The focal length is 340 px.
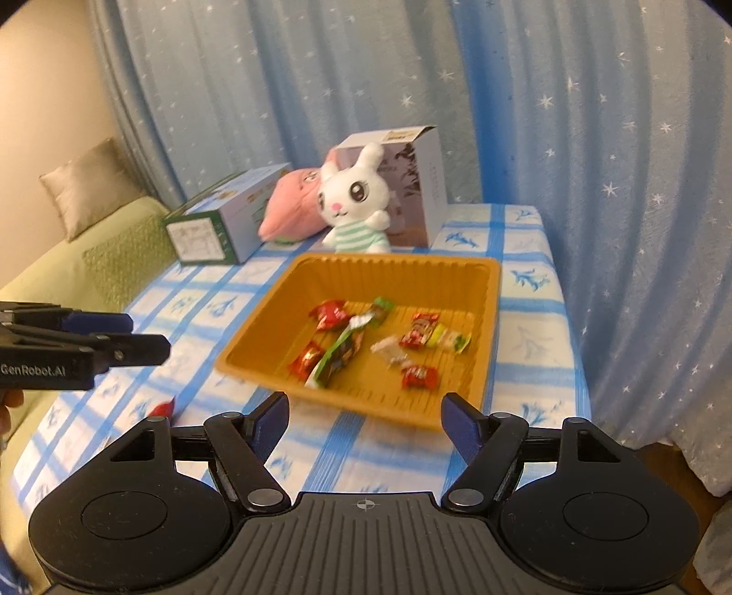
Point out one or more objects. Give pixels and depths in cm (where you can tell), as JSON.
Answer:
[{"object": "table", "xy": [526, 329], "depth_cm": 37.4}, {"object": "red candy", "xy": [161, 409]}, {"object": "white bunny", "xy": [355, 205], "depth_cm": 46.6}, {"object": "orange tray", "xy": [490, 292], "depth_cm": 33.4}]

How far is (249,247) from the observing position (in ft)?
2.187

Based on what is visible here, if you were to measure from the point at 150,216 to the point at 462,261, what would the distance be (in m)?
1.439

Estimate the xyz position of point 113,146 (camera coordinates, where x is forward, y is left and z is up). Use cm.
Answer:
(124.6, 129.0, 87.5)

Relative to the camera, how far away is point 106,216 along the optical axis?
3.908 ft

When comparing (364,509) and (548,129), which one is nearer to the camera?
(364,509)

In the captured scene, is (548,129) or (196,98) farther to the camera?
(196,98)

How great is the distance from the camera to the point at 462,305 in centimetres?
40.5

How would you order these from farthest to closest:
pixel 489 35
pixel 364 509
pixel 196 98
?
1. pixel 196 98
2. pixel 489 35
3. pixel 364 509

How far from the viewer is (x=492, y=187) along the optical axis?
0.646 meters

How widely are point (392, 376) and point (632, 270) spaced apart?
53.8 cm

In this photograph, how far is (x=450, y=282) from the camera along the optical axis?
0.397 m

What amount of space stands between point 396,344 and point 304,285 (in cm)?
16.2

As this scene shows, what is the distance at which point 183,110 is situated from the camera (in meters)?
1.012

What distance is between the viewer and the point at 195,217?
0.608m

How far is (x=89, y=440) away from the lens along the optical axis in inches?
14.64

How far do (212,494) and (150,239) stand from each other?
1.493m

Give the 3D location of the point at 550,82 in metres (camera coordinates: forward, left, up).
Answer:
(0.433, -0.328, 0.414)
